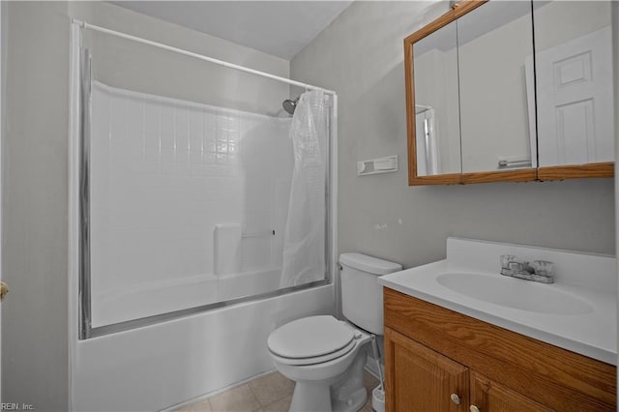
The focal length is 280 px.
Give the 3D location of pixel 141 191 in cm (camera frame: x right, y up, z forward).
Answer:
(-114, 10, 188)

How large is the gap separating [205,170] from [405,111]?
1.47m

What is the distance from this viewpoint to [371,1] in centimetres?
166

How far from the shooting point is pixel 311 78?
2.25 metres

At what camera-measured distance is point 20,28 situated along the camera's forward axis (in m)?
1.09

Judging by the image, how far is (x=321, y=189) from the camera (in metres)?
1.87

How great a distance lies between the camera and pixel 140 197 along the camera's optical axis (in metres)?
1.88

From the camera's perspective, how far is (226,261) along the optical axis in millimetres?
2156

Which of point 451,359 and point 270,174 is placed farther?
point 270,174

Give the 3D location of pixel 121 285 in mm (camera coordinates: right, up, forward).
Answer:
(-1232, -523, 1807)

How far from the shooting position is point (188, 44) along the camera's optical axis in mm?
2146

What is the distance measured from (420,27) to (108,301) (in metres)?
2.38

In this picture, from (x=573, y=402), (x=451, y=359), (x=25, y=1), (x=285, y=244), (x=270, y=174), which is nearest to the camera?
(x=573, y=402)

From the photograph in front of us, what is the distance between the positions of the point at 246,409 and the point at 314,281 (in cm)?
78

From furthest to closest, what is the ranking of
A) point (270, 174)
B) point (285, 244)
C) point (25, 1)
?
point (270, 174) → point (285, 244) → point (25, 1)

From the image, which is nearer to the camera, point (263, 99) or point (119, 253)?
point (119, 253)

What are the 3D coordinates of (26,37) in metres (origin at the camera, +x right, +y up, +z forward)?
(-1.13, 0.67, 1.10)

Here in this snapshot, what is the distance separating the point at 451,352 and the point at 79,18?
2220 millimetres

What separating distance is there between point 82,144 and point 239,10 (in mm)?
1398

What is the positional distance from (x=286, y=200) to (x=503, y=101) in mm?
1349

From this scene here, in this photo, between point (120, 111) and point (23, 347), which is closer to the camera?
point (23, 347)

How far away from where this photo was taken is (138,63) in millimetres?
1946

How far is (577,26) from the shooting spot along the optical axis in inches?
35.2
